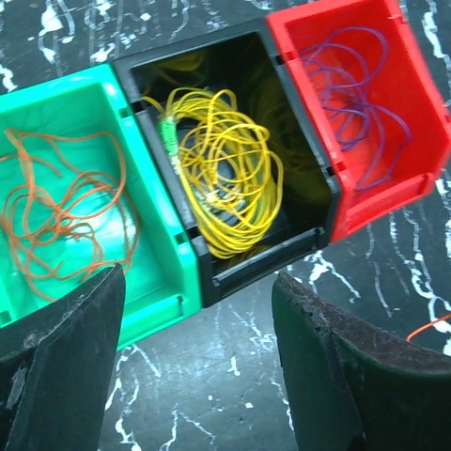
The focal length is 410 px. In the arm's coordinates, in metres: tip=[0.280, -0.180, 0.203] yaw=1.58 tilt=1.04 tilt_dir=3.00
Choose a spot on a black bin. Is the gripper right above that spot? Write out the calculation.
Black bin: at (229, 58)
Going straight down, the gripper lands at: (138, 283)
Error right in the picture ≈ 0.061 m
Error up in the picture ≈ 0.174 m
Picture right, in the arm's axes = (cos(yaw), sin(yaw)) = (cos(1.58), sin(1.58)) = (-0.009, 1.000)
Picture up, in the arm's axes = (-sin(yaw), cos(yaw)) = (-1.000, -0.009)
Move = error right * picture right + error up * picture up = 0.061 * (-0.009, 1.000) + 0.174 * (-1.000, -0.009) = (-0.175, 0.059) m
Target = tip + move = (0.280, -0.180) + (-0.175, 0.059) = (0.105, -0.121) m
Distance to move = sqrt((-0.175)^2 + 0.059^2) = 0.185 m
Lined up (within 0.02 m)? 0.185 >= 0.02, so no
